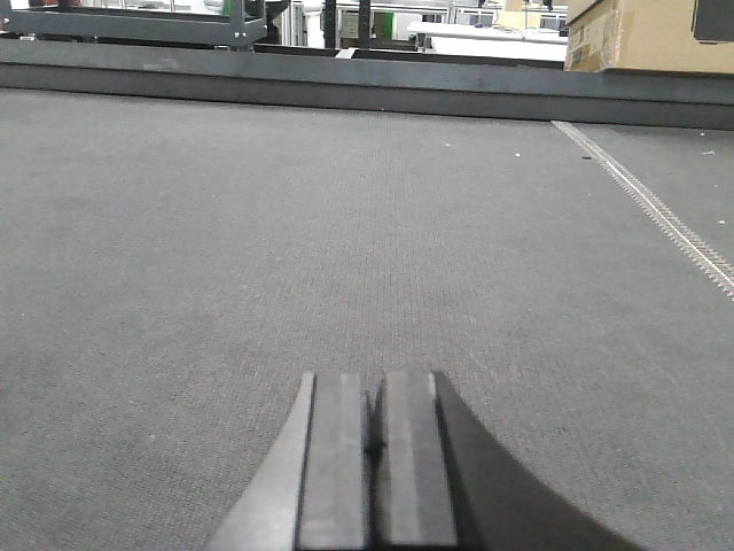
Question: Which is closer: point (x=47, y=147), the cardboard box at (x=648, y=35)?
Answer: point (x=47, y=147)

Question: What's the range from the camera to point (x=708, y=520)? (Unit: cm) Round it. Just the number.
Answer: 25

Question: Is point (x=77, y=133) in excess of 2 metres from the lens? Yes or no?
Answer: No.

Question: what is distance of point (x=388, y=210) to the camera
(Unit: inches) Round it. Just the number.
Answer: 22

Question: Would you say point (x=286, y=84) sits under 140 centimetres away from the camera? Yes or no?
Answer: Yes.

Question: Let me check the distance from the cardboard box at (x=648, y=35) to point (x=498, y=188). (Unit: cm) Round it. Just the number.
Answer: 44

